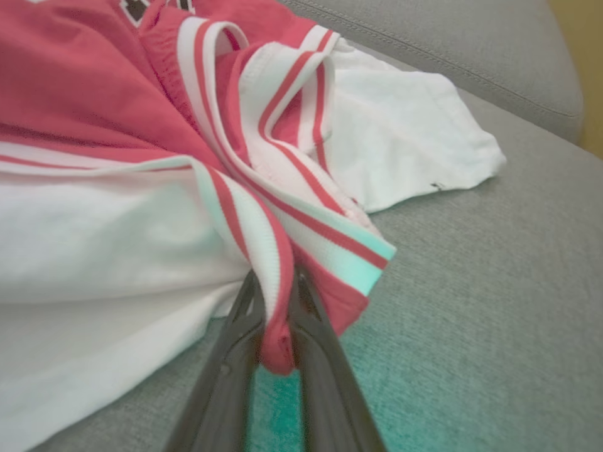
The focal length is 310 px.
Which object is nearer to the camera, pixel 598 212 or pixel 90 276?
pixel 90 276

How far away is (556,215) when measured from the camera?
186 millimetres

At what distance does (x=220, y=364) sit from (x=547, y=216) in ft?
0.649

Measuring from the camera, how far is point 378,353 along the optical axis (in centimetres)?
10.8

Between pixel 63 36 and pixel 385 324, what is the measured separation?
0.146m

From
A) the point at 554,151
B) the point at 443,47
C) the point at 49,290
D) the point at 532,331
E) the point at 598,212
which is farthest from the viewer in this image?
the point at 443,47

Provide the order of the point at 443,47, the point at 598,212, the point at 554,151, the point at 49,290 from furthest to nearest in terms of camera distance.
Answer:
the point at 443,47
the point at 554,151
the point at 598,212
the point at 49,290

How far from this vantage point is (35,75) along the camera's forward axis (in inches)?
3.53

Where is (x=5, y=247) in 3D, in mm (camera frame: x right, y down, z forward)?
(-75, 5, 70)

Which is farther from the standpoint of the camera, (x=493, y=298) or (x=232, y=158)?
(x=493, y=298)

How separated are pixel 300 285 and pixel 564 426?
117mm

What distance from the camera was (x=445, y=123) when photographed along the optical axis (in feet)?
0.619

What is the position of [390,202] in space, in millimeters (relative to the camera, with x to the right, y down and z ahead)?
(40, -10, 146)

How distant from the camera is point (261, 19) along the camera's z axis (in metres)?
0.185

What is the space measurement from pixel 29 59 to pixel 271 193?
0.084m

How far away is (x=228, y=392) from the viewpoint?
0.058 m

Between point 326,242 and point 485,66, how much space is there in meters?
0.413

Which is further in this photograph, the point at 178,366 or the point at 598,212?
the point at 598,212

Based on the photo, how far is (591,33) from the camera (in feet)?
1.759

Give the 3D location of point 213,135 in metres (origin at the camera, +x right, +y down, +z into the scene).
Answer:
(-0.030, -0.031, 0.106)

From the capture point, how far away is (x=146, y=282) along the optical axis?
0.085 meters

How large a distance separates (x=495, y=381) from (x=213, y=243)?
113 mm

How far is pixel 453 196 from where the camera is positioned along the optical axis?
0.166 metres
